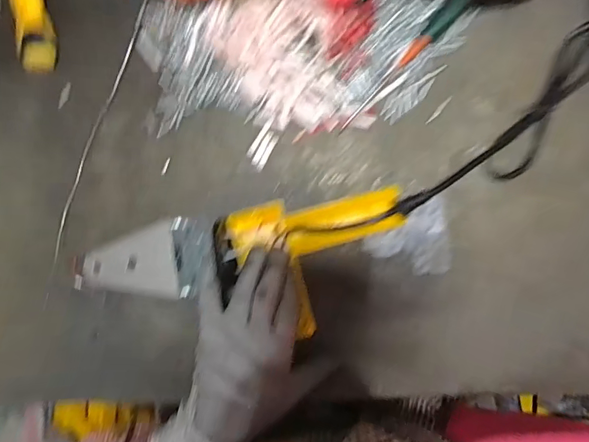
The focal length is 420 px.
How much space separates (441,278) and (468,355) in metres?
0.07

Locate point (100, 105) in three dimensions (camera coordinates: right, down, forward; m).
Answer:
(-0.182, -0.108, 0.384)

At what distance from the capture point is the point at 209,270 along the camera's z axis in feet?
1.10

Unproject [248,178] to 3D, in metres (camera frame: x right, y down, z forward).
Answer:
(-0.043, -0.039, 0.382)

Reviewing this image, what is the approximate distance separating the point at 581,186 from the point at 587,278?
0.257 ft

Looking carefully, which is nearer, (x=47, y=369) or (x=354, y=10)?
(x=354, y=10)

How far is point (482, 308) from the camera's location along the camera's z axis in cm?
37.5

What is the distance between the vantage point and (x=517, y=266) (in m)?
0.37

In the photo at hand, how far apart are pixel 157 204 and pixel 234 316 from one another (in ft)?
0.43

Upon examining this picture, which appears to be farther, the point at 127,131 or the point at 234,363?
the point at 127,131

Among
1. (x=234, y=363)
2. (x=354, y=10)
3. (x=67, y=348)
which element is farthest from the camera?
(x=67, y=348)

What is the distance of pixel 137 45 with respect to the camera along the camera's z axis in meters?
0.38

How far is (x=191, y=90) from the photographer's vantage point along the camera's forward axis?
37.9cm

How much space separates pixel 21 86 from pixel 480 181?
16.83 inches

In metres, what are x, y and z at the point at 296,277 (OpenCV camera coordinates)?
(0.001, 0.049, 0.361)

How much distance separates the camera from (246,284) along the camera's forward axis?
0.34 meters

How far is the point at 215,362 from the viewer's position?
328 mm

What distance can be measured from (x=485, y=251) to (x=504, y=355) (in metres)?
0.09

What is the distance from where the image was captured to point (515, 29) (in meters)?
0.37

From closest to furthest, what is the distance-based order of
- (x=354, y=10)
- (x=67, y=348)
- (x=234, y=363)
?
1. (x=234, y=363)
2. (x=354, y=10)
3. (x=67, y=348)

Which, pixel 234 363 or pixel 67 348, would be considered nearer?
pixel 234 363

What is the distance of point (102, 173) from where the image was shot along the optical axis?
0.39 m

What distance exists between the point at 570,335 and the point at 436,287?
118mm
